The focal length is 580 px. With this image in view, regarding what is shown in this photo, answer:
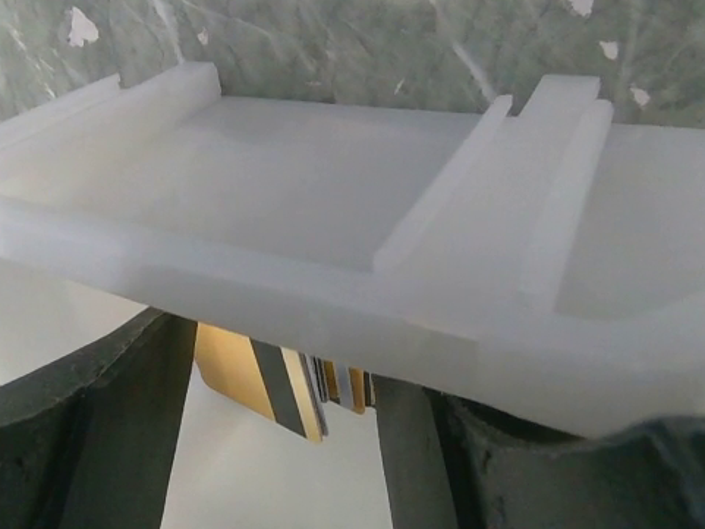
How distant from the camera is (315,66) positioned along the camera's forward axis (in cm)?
13.5

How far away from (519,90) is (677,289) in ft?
0.205

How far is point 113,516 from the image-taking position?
8.7cm

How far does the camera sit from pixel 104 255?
7.9cm

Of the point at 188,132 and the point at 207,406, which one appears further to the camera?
the point at 207,406

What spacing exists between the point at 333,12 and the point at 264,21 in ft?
0.062

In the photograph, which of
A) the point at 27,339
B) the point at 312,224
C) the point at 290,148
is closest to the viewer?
the point at 312,224

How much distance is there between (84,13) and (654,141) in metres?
0.151

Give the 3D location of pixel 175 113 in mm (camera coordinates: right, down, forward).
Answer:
(-43, -36, 134)

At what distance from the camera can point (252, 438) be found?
174 mm

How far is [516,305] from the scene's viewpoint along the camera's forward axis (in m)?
0.062

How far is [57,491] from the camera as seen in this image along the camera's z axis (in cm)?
7.0

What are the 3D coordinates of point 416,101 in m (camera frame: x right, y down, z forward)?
(0.014, -0.037, 0.130)

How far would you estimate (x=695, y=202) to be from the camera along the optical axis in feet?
0.280

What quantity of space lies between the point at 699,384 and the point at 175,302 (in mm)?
60

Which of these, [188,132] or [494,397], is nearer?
[494,397]

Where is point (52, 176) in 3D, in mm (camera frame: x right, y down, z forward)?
(-59, -17, 107)

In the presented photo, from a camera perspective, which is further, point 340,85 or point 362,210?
point 340,85

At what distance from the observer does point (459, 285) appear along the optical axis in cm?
6.5

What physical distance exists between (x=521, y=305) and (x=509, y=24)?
0.238 ft

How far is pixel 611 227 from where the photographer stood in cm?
8.1

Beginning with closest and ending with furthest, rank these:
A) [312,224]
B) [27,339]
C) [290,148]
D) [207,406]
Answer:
[312,224] → [290,148] → [27,339] → [207,406]

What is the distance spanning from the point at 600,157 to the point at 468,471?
5.8 cm
